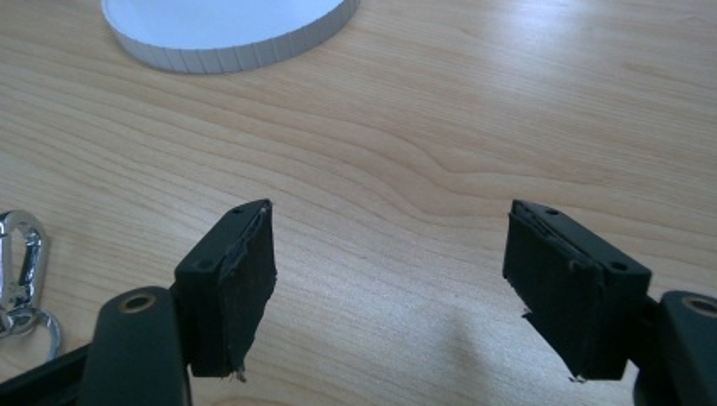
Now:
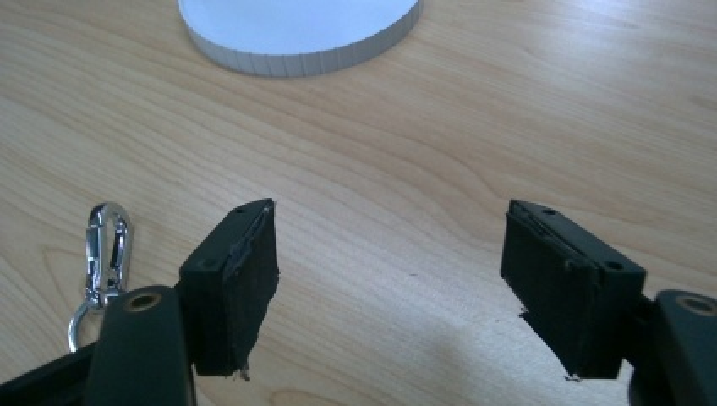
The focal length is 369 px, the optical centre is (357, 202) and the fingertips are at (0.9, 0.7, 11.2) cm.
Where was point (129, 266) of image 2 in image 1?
[44, 282]
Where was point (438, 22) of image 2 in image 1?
[376, 12]
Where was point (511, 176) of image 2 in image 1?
[459, 150]
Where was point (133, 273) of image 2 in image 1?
[48, 289]
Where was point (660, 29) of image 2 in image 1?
[588, 6]
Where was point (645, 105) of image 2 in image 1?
[581, 74]
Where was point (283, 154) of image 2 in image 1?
[220, 149]
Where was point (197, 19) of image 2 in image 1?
[122, 19]
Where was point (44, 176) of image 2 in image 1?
out of view
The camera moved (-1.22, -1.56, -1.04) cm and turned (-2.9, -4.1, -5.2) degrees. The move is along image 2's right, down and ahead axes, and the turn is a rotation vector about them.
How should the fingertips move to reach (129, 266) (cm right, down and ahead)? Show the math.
In image 1: (44, 282)
Lens distortion: small
Without the rotation = (44, 282) rotated by (2.9, 4.1, 5.2) degrees = (84, 233)
Disparity in x = 84 - 129 = -45 px
Pixels from centre = 84 - 357 = -273 px
Depth = (focal length * move right - pixels from centre * move ahead) / disparity = (369 * (-1.22) - (-273) * (-1.04)) / (-45) = (-450.18 - 283.92) / (-45) = -734.1 / (-45) = 16.3 cm
Right of the camera = (x - centre x) * depth / focal length = (129 - 357) * 16.3 / 369 = -10.1 cm
Down from the camera = (y - centre y) * depth / focal length = (266 - 202) * 16.3 / 369 = 2.8 cm
From the fingertips = (right, down, depth) - fingertips = (-10.1, 2.8, 16.3) - (0.9, 0.7, 11.2) = (-11.0, 2.1, 5.1) cm
If I closed now, would that point be between the fingertips? no
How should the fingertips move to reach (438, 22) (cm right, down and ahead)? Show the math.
In image 1: (376, 12)
Lens distortion: small
Without the rotation = (376, 12) rotated by (2.9, 4.1, 5.2) degrees = (422, -10)
Disparity in y = -10 - 22 = -32 px
Pixels from centre = -10 - 202 = -212 px
Depth = (focal length * move down - pixels from centre * move ahead) / disparity = (369 * (-1.56) - (-212) * (-1.04)) / (-32) = (-575.64 - 220.48) / (-32) = -796.12 / (-32) = 24.9 cm
Right of the camera = (x - centre x) * depth / focal length = (438 - 357) * 24.9 / 369 = 5.5 cm
Down from the camera = (y - centre y) * depth / focal length = (22 - 202) * 24.9 / 369 = -12.1 cm
From the fingertips = (right, down, depth) - fingertips = (5.5, -12.1, 24.9) - (0.9, 0.7, 11.2) = (4.6, -12.8, 13.7) cm
If I closed now, would that point be between the fingertips? no
